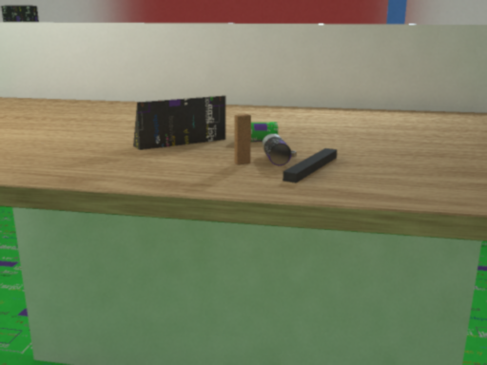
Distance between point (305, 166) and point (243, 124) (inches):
4.3
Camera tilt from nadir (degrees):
72
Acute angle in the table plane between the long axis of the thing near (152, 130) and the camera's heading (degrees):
60
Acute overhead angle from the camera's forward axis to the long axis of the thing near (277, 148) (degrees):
7
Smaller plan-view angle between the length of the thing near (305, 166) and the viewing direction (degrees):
30
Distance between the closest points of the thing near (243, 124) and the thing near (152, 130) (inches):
5.5
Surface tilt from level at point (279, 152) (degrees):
90
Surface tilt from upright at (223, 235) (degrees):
0
